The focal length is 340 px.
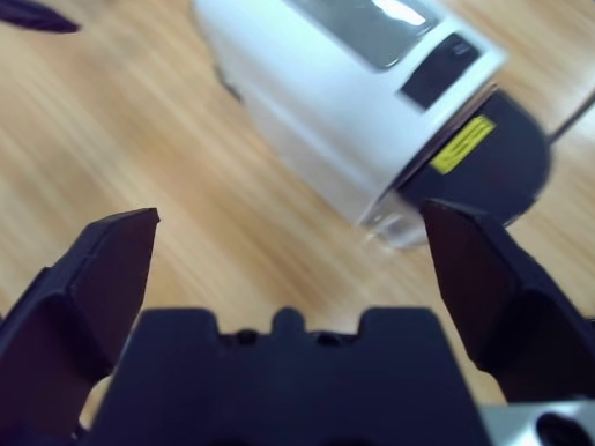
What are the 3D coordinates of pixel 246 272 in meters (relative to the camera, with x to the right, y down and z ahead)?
(-0.059, 0.057, 0.393)

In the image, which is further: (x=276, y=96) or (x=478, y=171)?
(x=276, y=96)

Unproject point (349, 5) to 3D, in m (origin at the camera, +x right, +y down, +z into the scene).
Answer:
(0.029, -0.124, 0.197)

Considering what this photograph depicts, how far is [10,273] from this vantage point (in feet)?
1.33

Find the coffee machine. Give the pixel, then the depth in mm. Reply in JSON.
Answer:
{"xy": [335, 74], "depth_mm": 205}

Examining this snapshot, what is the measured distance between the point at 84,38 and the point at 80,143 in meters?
0.15

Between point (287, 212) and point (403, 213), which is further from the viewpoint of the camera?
point (287, 212)

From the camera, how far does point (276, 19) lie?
210mm

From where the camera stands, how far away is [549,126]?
404mm

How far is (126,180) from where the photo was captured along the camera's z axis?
0.42 meters

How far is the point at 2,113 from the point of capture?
44.5 centimetres

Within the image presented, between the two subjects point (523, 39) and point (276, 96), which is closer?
point (276, 96)

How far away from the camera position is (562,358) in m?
0.07

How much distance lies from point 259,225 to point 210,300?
103 mm

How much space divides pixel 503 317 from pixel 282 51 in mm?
200

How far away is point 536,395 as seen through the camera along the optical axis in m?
0.07

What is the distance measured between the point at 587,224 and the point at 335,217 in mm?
276

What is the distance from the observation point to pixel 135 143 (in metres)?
0.43
